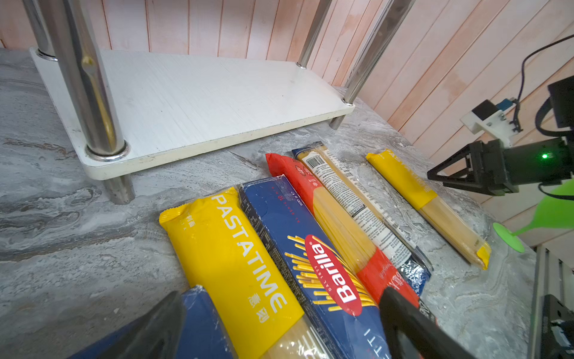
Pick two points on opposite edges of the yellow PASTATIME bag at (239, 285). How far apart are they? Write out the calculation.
Physical size ≈ 14.7 cm
Endpoints: (193, 202), (272, 345)
Apparent size = √((272 - 193)² + (345 - 202)²) = 163 px
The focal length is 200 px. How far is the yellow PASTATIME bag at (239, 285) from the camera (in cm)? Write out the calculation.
Distance from the camera = focal length · physical size / apparent size = 200 · 14.7 / 163 = 18.0 cm
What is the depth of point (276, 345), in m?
0.16
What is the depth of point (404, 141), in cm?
64.9
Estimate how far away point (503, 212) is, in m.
0.56
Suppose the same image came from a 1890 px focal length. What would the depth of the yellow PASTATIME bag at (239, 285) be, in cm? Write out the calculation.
Distance from the camera = focal length · physical size / apparent size = 1890 · 14.7 / 163 = 170.4 cm
